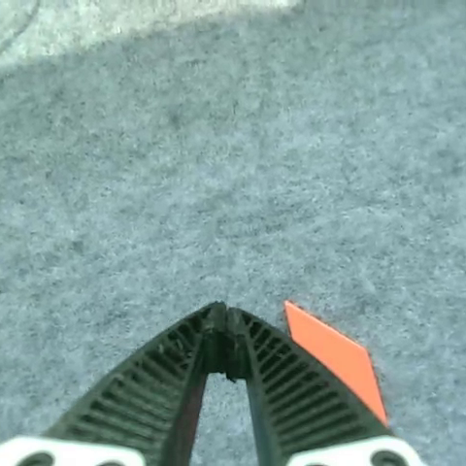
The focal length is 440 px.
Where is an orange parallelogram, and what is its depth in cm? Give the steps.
Pixel: (339, 353)
Endpoints: (285, 303), (379, 390)
Size in the image = √((379 − 285)² + (390 − 303)²) = 128 px
True size ≈ 4.5 cm
Depth = focal length × true size / size in the image = 440 × 4.5 / 128 = 15.5 cm
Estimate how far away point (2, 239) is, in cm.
18.8
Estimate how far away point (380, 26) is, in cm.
20.4
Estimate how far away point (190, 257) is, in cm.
18.0
